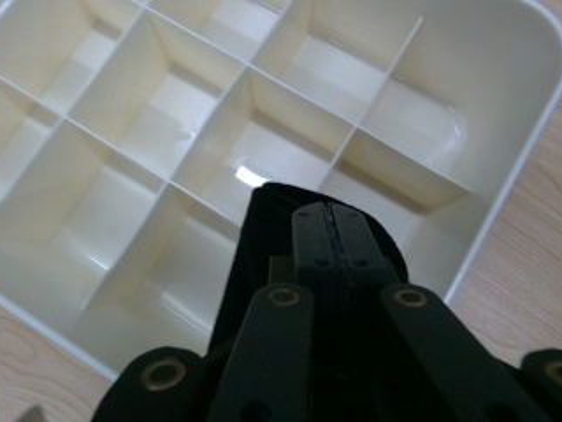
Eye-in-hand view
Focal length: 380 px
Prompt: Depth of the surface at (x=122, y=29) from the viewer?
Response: 226 millimetres.

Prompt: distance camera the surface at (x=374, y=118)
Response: 213 millimetres.

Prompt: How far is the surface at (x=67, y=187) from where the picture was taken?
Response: 198 millimetres.

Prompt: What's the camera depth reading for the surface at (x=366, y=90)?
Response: 215 millimetres.

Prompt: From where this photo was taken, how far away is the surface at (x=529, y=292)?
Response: 197 millimetres.

